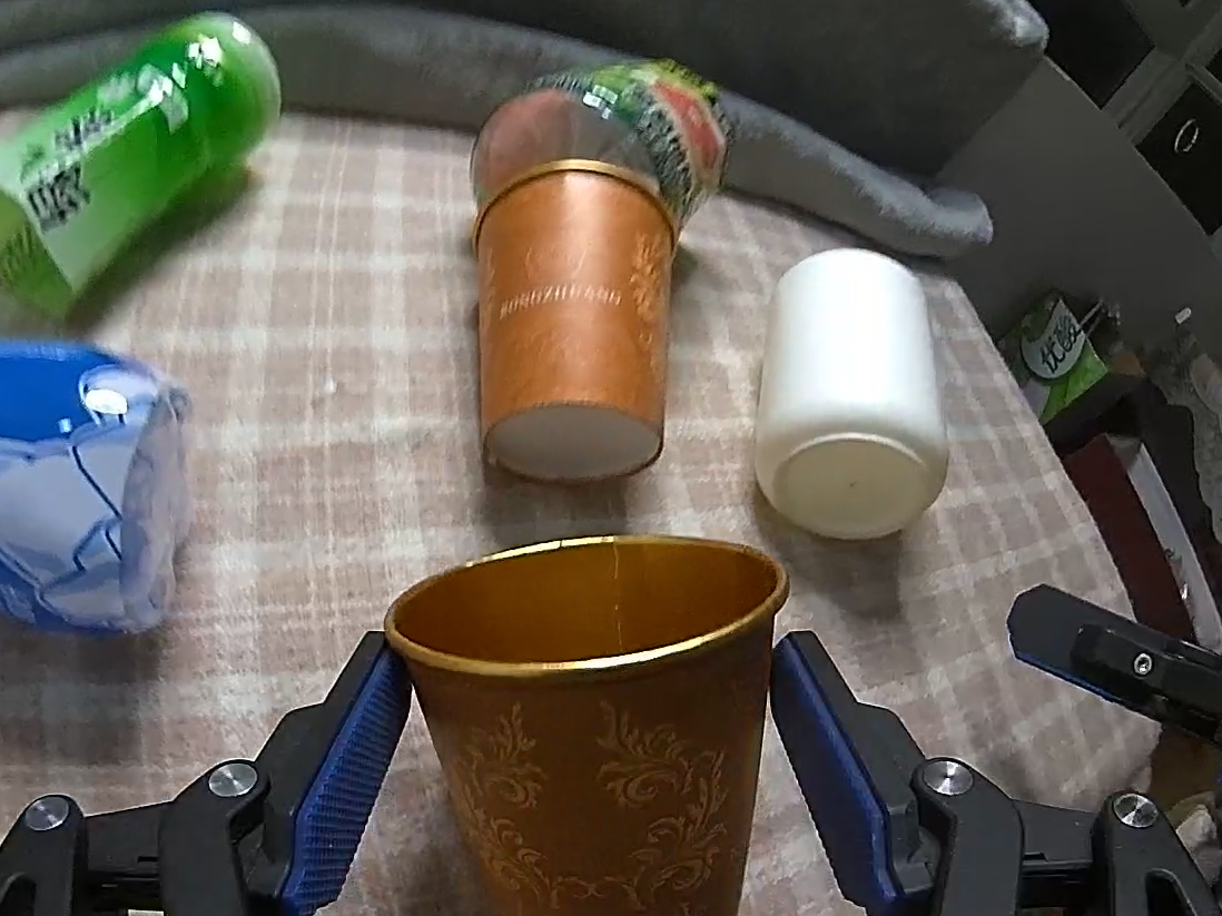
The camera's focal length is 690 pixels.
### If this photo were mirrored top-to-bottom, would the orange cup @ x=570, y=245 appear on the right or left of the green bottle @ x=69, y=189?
right

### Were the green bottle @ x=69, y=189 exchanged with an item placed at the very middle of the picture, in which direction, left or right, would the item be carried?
left

